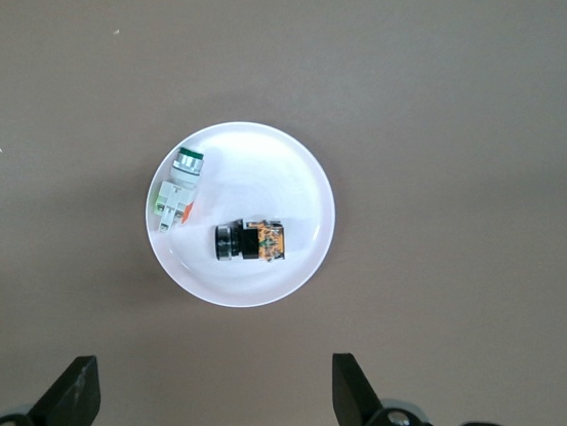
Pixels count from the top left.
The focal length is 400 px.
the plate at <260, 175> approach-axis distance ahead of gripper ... 24cm
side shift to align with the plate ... 3cm to the right
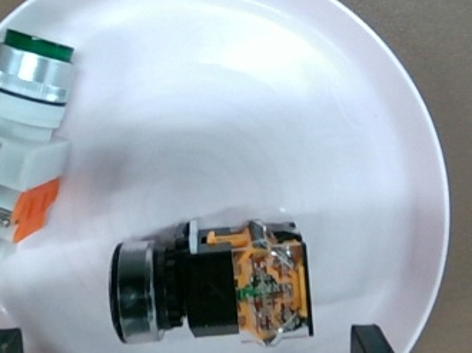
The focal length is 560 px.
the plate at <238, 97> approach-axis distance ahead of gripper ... 5cm
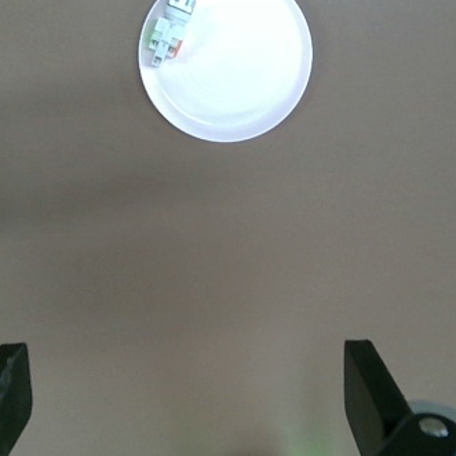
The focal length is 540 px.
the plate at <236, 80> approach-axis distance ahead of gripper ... 44cm
